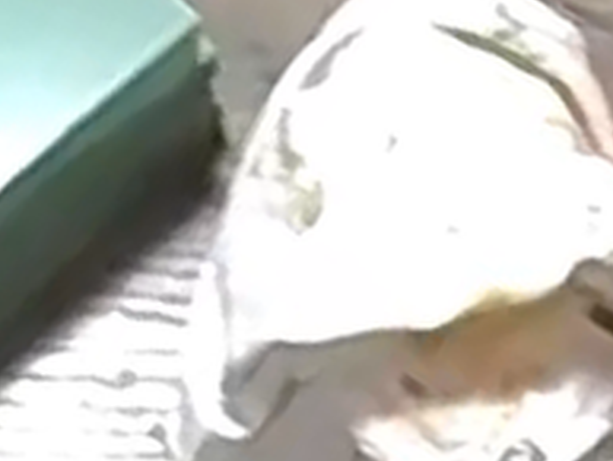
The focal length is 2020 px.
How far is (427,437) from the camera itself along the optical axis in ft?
1.208

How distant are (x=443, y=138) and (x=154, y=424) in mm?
101

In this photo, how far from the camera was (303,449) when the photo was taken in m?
0.409

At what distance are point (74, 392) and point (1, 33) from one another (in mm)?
82

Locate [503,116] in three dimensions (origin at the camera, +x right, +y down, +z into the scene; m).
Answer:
(0.037, -0.022, 0.383)

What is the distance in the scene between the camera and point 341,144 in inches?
14.09

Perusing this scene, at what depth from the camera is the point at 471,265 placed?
34.1 cm

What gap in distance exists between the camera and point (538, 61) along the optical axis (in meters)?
0.396

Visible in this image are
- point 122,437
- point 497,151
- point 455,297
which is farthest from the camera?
point 122,437

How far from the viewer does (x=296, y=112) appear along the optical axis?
366 mm

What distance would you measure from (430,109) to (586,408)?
61 mm

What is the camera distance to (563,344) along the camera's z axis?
1.216 ft

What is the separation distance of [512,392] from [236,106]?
0.398ft

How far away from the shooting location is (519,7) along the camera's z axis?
1.293 ft

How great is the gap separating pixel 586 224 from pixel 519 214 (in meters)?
0.017

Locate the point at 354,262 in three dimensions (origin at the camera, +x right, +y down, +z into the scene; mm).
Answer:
(8, 5, 346)

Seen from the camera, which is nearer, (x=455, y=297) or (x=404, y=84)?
(x=455, y=297)

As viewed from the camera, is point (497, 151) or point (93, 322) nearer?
point (497, 151)

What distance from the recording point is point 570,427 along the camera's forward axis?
36.6 centimetres

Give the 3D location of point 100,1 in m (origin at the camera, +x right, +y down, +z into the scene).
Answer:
(-0.040, -0.045, 0.394)

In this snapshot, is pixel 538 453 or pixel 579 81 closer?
pixel 538 453

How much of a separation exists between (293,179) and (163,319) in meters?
0.087

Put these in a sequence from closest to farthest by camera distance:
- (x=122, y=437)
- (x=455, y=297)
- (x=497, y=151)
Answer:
1. (x=455, y=297)
2. (x=497, y=151)
3. (x=122, y=437)
